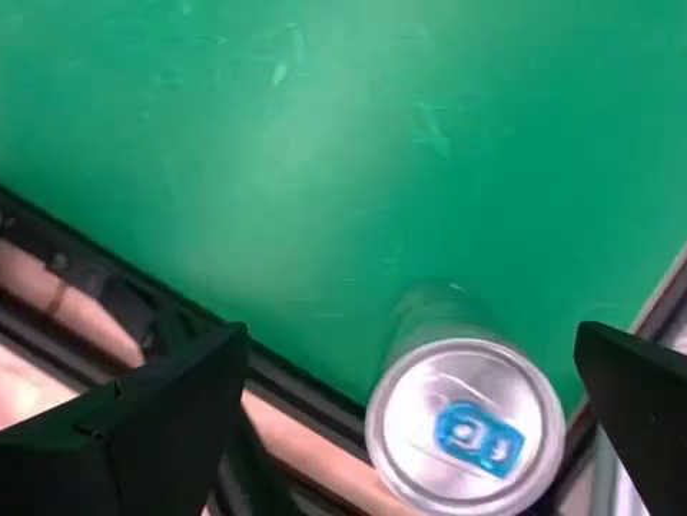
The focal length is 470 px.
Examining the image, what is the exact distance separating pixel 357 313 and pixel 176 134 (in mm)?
137

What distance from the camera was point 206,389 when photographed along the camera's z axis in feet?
0.28

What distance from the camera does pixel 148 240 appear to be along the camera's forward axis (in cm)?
26.2

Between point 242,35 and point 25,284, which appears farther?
point 25,284

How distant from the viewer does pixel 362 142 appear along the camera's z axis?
0.25 m

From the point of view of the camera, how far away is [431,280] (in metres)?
0.26

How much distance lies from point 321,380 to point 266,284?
0.06 m

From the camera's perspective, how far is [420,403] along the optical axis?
132 mm

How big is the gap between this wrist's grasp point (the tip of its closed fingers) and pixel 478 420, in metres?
0.04

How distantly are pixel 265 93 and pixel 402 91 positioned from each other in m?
0.07

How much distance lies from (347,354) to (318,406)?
0.03m

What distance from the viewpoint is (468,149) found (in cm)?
24.6

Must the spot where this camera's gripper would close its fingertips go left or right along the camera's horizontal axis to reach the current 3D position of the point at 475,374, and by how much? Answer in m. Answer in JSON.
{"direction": "right", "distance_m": 0.021}

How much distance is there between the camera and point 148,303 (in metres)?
0.24

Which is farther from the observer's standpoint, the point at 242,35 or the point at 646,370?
the point at 242,35

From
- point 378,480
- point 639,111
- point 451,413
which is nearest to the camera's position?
point 451,413

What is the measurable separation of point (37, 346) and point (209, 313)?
9.5 centimetres

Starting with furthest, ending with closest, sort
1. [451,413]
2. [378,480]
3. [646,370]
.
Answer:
[378,480]
[451,413]
[646,370]

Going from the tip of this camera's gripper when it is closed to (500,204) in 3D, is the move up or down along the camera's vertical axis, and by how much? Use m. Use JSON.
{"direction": "up", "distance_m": 0.049}

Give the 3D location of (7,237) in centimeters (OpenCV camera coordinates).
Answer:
(-17.9, -1.1, 25.7)

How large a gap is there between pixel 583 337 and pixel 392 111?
17.4cm

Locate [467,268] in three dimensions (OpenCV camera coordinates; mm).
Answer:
(70, 6, 256)

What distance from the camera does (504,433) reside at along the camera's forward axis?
12.7 cm

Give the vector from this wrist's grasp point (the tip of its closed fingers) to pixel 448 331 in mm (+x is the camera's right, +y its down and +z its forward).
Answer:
(15, 2, 31)

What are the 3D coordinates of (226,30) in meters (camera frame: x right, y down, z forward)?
(-0.060, -0.117, 0.243)

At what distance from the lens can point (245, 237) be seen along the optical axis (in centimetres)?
25.9

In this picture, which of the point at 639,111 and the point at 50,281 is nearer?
the point at 639,111
